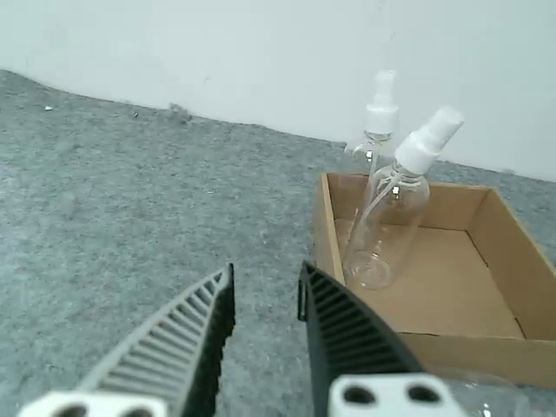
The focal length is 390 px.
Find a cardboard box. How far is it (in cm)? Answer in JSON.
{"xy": [470, 303], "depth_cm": 28.0}
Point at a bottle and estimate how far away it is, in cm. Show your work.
Location: (387, 223)
Edges: (371, 184), (426, 207)
Size in the image = sqrt((426 - 371)^2 + (207 - 184)^2) = 60 px
Real size ≈ 3.7 cm
Distance = focal length * real size / size in the image = 390 * 3.7 / 60 = 24.1 cm
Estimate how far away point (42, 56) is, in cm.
46.8
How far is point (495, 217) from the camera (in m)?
0.309
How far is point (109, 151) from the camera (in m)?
0.362
